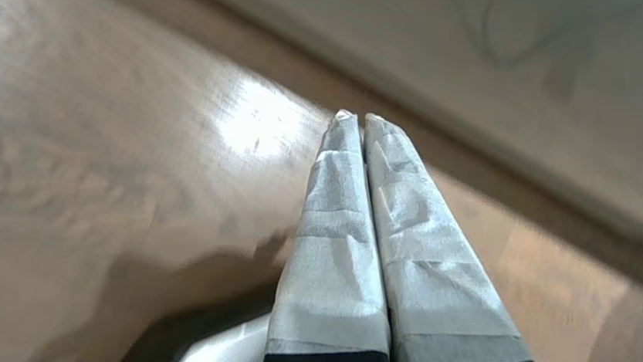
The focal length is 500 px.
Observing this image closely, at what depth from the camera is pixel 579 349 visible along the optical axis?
42.16 inches

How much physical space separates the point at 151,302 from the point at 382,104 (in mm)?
472

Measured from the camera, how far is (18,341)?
69.4cm

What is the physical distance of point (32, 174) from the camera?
0.67 metres

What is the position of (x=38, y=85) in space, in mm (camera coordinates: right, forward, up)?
(-376, 653, 128)

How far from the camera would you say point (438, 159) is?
879 mm

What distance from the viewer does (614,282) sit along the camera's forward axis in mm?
1076

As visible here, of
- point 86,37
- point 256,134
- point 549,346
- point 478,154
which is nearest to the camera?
point 86,37

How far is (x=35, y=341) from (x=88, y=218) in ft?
0.62

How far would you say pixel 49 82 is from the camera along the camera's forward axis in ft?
2.16

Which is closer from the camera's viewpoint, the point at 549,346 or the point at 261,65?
the point at 261,65

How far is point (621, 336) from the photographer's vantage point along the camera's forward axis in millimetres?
1109

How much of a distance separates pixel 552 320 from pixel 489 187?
0.33 metres

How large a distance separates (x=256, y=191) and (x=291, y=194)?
5.6 cm

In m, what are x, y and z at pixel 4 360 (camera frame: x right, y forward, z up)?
(-0.438, 0.692, -0.247)

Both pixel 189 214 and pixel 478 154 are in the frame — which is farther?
pixel 478 154

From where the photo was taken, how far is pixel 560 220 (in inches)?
39.29

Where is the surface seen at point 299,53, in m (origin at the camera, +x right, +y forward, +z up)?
(-0.035, 0.764, 0.197)

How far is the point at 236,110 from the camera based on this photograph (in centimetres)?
74.8

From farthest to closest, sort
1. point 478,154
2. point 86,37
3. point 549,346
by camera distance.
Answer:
1. point 549,346
2. point 478,154
3. point 86,37

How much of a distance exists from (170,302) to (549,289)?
732 millimetres

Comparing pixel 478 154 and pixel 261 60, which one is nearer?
pixel 261 60

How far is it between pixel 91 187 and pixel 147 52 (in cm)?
20.6
